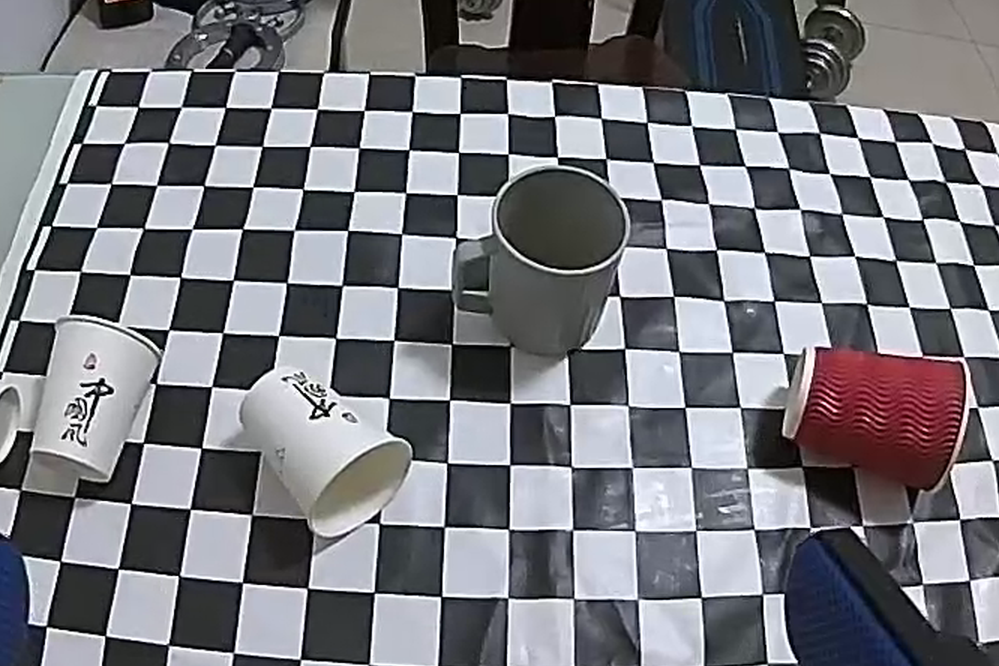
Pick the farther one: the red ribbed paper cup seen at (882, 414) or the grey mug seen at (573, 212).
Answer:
The grey mug is the farther one.
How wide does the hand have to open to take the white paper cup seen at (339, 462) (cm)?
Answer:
5.7cm, roughly.
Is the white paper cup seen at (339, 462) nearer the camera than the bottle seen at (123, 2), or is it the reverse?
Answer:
the white paper cup
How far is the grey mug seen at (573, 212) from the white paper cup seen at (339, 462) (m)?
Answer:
That's roughly 0.220m.
